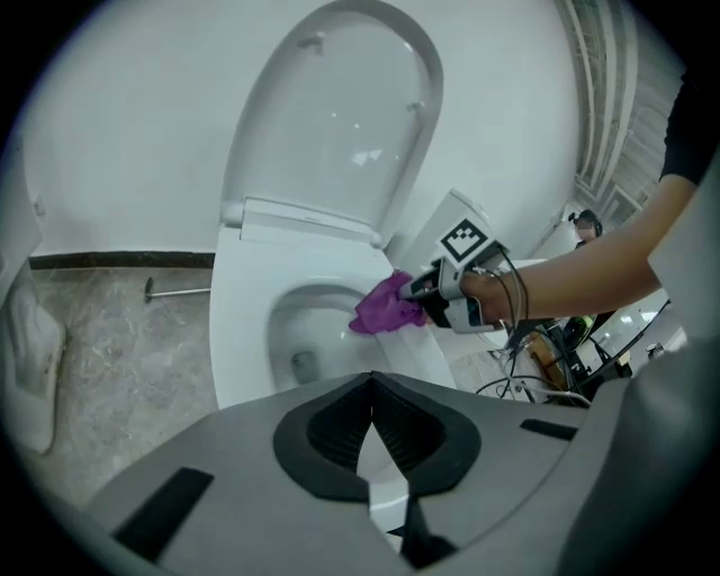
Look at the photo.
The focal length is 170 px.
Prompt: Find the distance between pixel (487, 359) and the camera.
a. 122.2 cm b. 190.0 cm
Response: a. 122.2 cm

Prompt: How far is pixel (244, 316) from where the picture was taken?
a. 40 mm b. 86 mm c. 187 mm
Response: c. 187 mm

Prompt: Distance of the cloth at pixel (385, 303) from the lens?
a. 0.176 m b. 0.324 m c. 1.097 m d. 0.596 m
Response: b. 0.324 m

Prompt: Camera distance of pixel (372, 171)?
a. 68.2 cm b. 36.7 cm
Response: b. 36.7 cm

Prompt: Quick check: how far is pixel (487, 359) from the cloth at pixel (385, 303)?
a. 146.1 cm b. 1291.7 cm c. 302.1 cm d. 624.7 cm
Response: a. 146.1 cm

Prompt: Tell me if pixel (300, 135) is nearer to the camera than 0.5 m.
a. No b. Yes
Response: b. Yes

